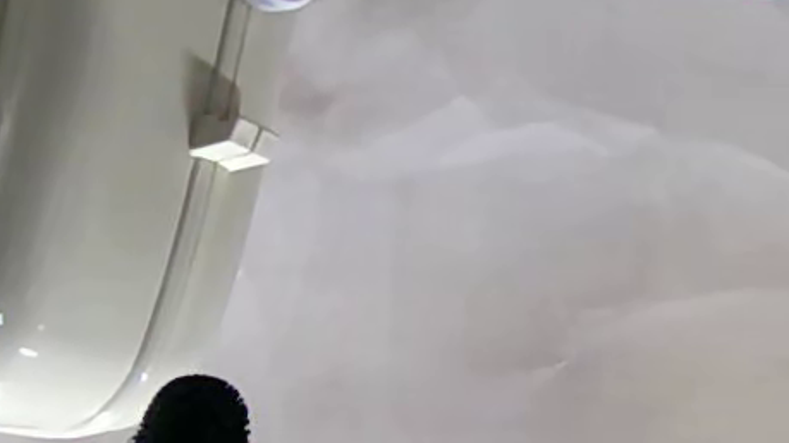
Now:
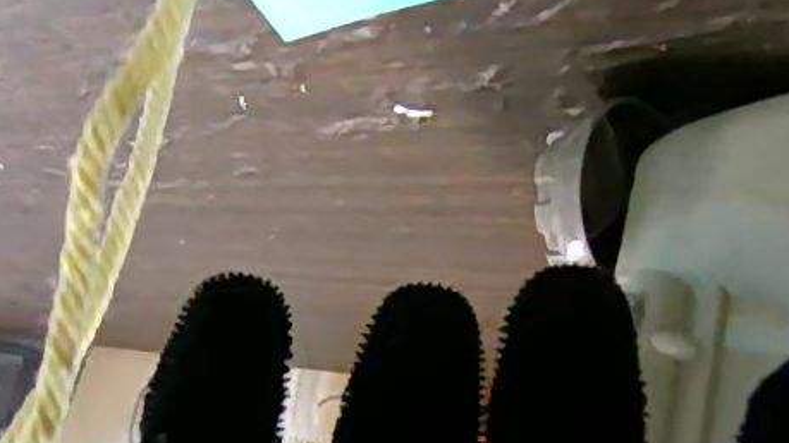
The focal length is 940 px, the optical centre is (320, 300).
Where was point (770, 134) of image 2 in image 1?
out of view
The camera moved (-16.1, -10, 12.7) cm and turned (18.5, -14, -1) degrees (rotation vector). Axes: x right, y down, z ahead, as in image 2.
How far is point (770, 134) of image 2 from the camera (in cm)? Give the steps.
In image 1: out of view, so can't triangulate
Depth ≈ 24.1 cm
